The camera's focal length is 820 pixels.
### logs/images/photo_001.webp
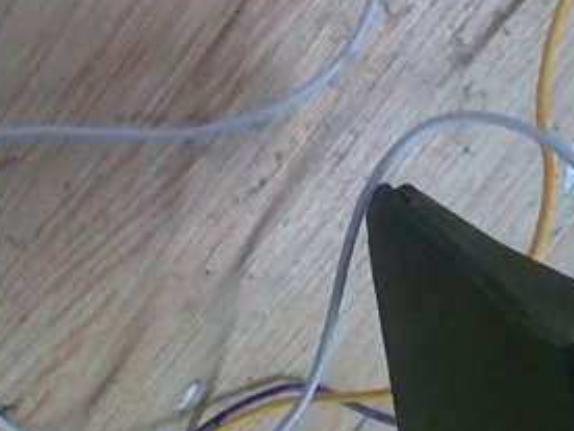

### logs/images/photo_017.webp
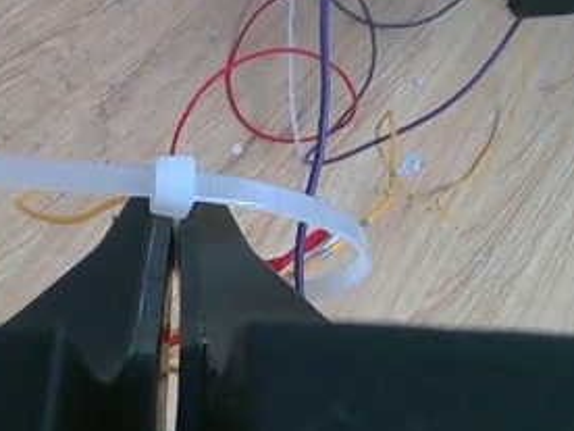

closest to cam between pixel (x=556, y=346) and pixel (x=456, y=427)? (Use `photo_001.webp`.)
pixel (x=556, y=346)
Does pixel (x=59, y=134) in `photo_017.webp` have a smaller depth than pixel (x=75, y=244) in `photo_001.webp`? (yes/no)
No.
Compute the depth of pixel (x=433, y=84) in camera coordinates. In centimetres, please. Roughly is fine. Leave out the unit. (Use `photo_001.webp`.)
18
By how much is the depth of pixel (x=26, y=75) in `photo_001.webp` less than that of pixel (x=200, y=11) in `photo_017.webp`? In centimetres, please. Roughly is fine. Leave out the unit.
24
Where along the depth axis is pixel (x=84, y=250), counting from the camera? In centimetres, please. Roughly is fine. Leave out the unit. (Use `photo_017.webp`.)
33
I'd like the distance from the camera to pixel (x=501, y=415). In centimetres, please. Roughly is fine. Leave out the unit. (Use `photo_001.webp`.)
9
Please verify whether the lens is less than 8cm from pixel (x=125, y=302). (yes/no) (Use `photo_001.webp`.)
No.
